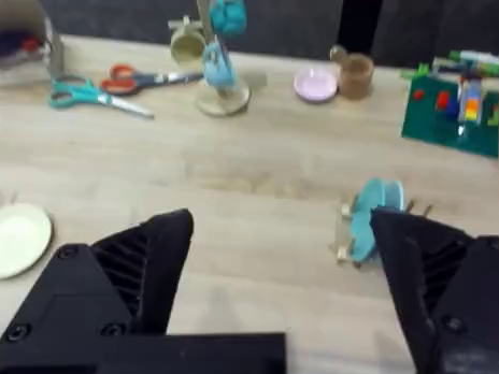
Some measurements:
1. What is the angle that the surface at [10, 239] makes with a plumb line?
88°
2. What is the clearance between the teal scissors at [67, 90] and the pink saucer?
0.257 meters
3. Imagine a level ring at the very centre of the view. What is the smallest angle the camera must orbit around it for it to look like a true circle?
31°
